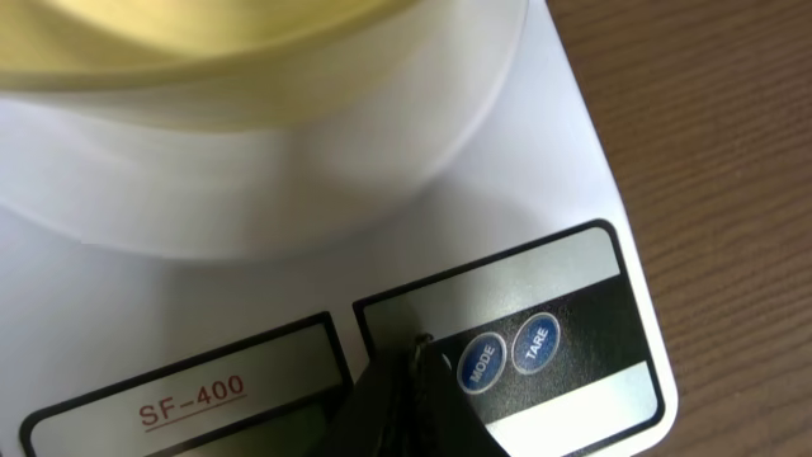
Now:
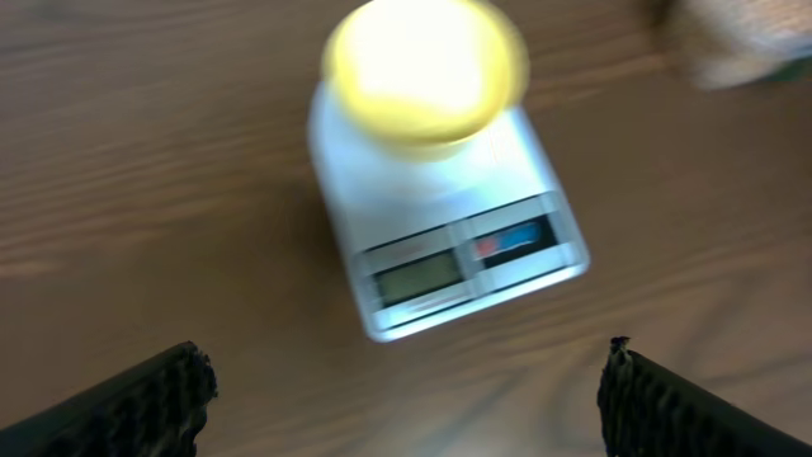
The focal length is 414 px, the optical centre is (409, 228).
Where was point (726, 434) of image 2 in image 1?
on the gripper
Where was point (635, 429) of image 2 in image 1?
on the gripper
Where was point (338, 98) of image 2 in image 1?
out of view
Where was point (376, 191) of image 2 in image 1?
[76, 214]
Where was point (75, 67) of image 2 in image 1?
out of view
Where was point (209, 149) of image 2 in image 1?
out of view
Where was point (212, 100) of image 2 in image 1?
out of view
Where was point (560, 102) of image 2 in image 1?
out of view
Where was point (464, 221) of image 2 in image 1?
[378, 306]
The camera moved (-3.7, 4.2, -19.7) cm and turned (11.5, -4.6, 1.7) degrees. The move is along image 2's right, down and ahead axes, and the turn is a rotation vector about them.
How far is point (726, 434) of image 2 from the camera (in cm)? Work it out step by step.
In image 1: it moves with the camera, so can't triangulate
Depth by eye ≈ 6.3 cm
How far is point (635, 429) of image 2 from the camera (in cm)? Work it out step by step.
In image 1: it moves with the camera, so can't triangulate
Depth by eye ≈ 8.6 cm
